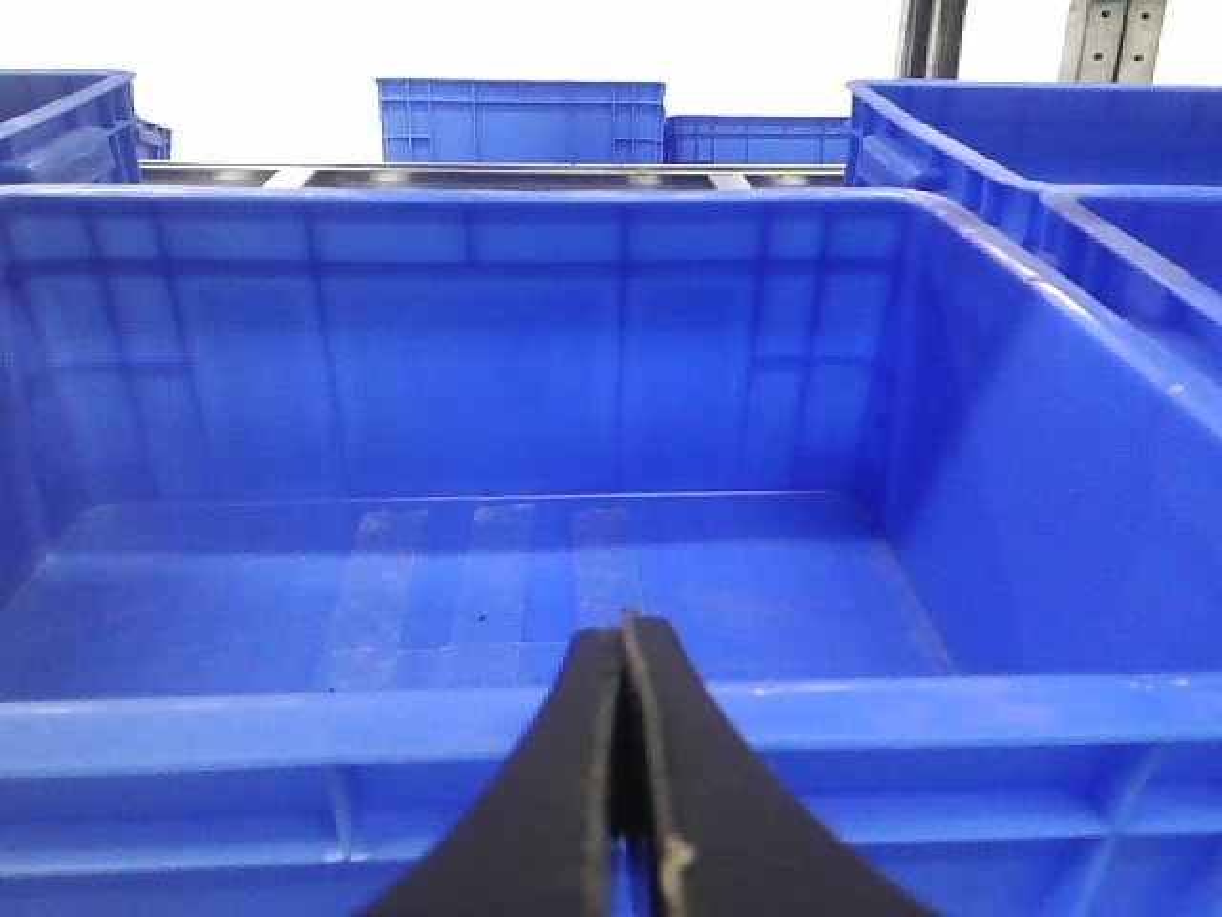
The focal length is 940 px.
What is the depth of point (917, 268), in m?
0.428
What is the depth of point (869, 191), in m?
0.437
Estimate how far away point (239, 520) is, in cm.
47.0
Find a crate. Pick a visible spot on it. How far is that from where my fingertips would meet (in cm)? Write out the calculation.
Where the fingertips would meet: at (629, 694), depth ≈ 11.7 cm
Crate: at (434, 119), depth ≈ 141.3 cm
Ahead = object depth - fingertip depth = 141.3 - 11.7 = 129.6 cm
Right of the fingertips ≈ -25.8 cm
Down from the fingertips ≈ -50.6 cm
Total distance = sqrt(ahead^2 + right^2 + down^2) = sqrt(129.6^2 + (-25.8)^2 + (-50.6)^2) = 141.5 cm
